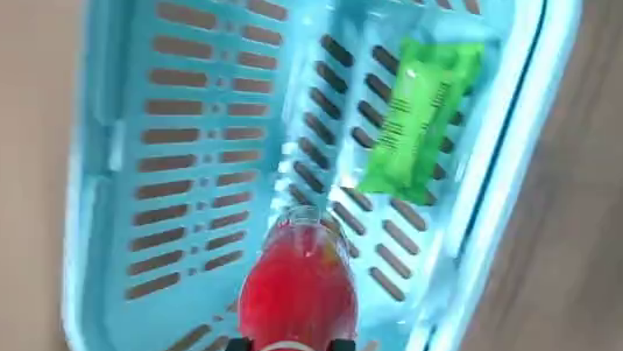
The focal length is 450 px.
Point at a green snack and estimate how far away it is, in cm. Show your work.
Pixel: (416, 119)
Edges: (396, 197), (444, 43)
Size in the image = sqrt((444 - 396)**2 + (197 - 43)**2) = 161 px
Actual size ~ 11.4 cm
Depth = focal length * actual size / size in the image = 450 * 11.4 / 161 = 31.9 cm
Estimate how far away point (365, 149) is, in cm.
36.9
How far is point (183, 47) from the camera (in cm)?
28.2
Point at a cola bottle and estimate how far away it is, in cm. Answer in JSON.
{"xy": [295, 307], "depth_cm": 15.8}
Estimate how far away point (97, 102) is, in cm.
25.3
